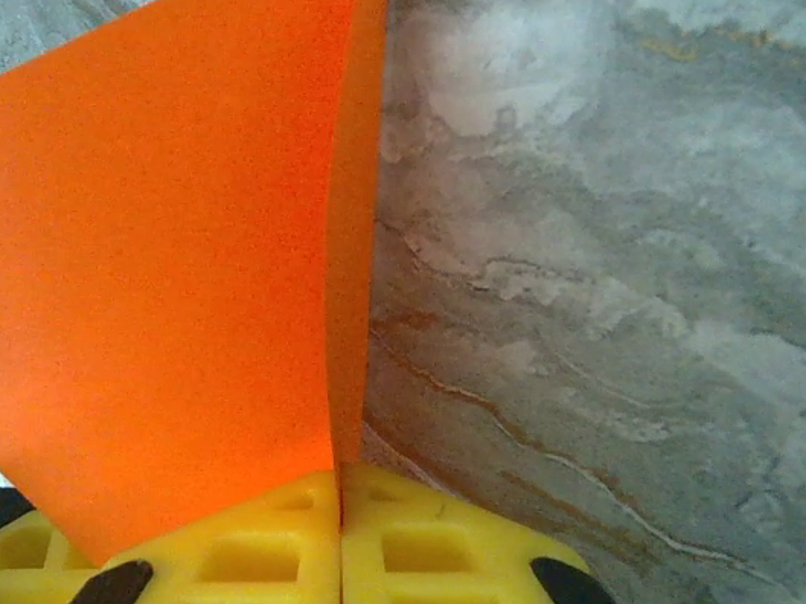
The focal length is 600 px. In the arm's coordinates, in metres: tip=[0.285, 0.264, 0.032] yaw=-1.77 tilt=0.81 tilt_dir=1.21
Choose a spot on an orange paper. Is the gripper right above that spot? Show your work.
Orange paper: at (108, 238)
Spot straight below the gripper: (408, 451)
Gap right in the picture ≈ -0.024 m
Gap up in the picture ≈ 0.042 m
Picture right, in the arm's axes = (cos(yaw), sin(yaw)) = (cos(-1.77), sin(-1.77)) = (-0.198, -0.980)
Picture up, in the arm's axes = (-sin(yaw), cos(yaw)) = (0.980, -0.198)
Move = gap right × picture right + gap up × picture up = -0.024 × (-0.198, -0.980) + 0.042 × (0.980, -0.198) = (0.046, 0.015) m
New position = tip + move = (0.285, 0.264) + (0.046, 0.015) = (0.331, 0.279) m
Length of the move = √(0.046² + 0.015²) = 0.048 m
Lined up (within 0.02 m)? 0.048 ≥ 0.02, so no
